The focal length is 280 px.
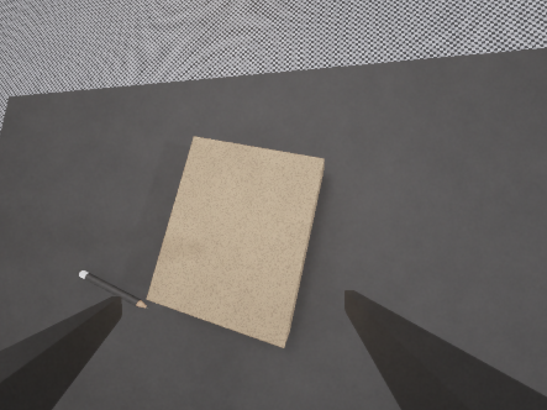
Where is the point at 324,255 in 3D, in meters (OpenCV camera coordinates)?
(0.047, 0.046, 0.277)

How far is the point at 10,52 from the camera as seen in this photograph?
48.02 inches

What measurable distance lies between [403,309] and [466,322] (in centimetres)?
4.8

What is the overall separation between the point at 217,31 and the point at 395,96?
1.017m

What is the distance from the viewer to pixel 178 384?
0.928 ft

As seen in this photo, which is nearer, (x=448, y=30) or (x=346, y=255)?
(x=346, y=255)

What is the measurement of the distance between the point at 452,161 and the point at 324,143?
0.117 m

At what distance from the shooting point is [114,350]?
29.7 centimetres

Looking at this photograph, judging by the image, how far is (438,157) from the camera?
272mm

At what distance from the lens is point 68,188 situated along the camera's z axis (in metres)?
0.332

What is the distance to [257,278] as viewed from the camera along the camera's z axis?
240 millimetres

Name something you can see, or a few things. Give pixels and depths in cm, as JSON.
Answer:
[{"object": "box", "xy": [238, 237], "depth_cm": 24.7}, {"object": "pen", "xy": [112, 289], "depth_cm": 29.8}]

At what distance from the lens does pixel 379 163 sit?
27.9cm

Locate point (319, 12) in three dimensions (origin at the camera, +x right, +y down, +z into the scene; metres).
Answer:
(0.167, -0.704, 0.994)

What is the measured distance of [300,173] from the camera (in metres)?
0.246

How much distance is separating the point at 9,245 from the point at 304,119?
1.269 feet
